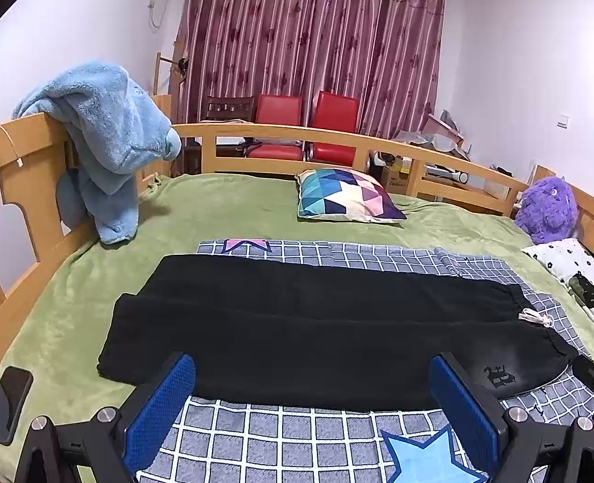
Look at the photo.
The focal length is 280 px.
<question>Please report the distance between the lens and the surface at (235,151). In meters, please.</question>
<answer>1.86m</answer>
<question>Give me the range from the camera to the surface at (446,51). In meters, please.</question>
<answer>2.03m</answer>
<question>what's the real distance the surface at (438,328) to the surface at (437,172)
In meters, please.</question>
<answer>2.00m</answer>
